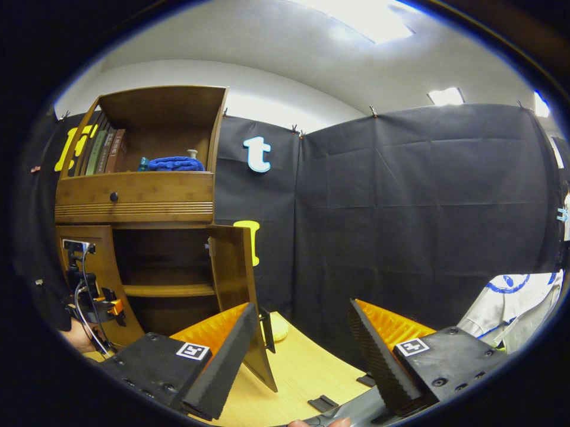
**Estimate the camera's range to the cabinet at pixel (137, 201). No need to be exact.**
39 cm

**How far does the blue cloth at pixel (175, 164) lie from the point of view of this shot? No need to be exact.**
51 cm

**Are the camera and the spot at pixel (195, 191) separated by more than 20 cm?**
yes

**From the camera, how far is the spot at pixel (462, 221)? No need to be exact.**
56 cm

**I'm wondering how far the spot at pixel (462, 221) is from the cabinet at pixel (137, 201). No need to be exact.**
117 cm

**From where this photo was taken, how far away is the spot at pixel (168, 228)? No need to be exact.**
43 cm

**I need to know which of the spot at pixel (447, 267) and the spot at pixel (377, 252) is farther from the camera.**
the spot at pixel (377, 252)

